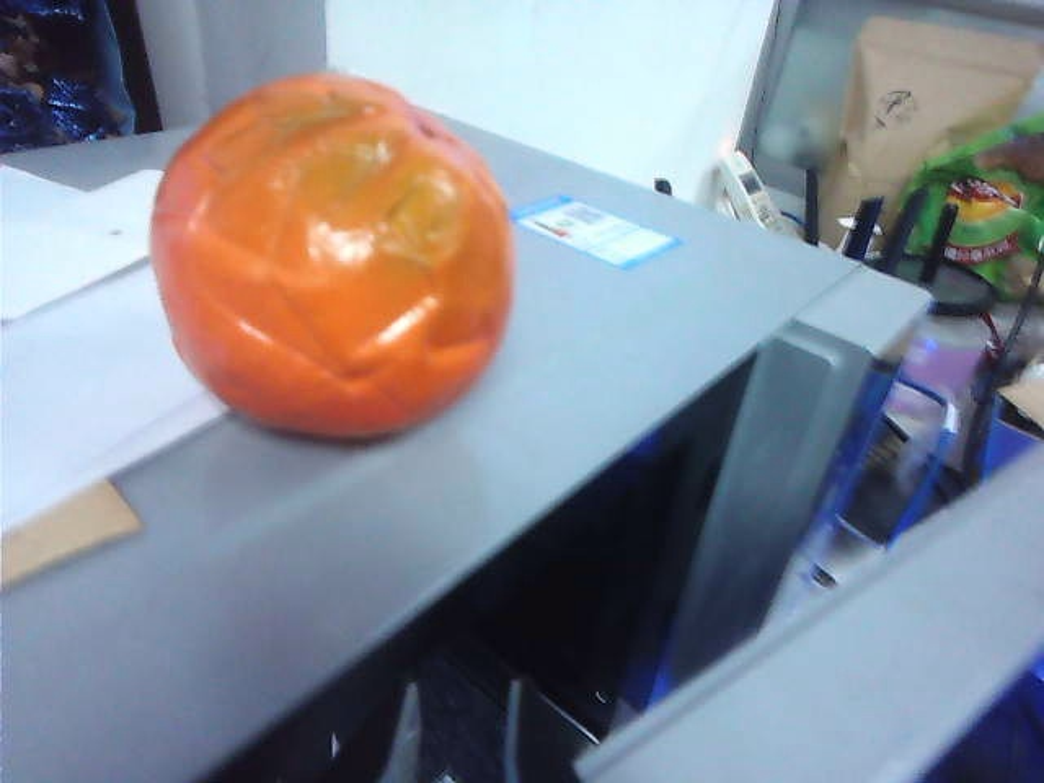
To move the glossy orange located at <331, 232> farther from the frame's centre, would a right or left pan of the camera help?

Right.

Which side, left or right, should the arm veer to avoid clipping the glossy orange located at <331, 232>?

Right.

